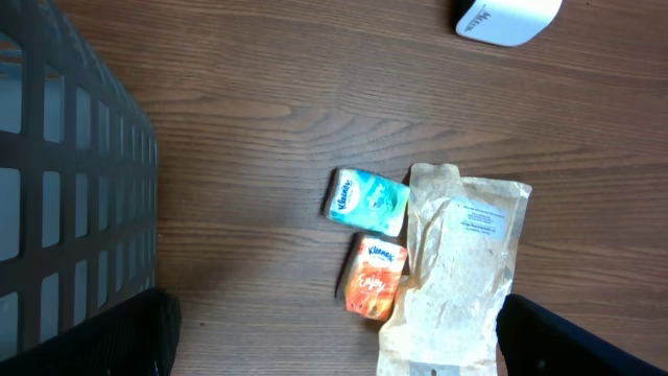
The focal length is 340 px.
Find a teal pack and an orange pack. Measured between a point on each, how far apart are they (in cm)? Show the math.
Teal pack: pixel (370, 197), depth ≈ 32.8 cm
Orange pack: pixel (372, 276), depth ≈ 33.2 cm
Offset across the image ≈ 7.7 cm
Depth offset = 33.2 - 32.8 = 0.4 cm
Distance = sqrt(offset across the image^2 + depth offset^2) = sqrt(7.7^2 + 0.4^2) = 7.7 cm
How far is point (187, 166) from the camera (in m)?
0.32
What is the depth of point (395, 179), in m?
0.36
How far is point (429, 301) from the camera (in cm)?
33.5
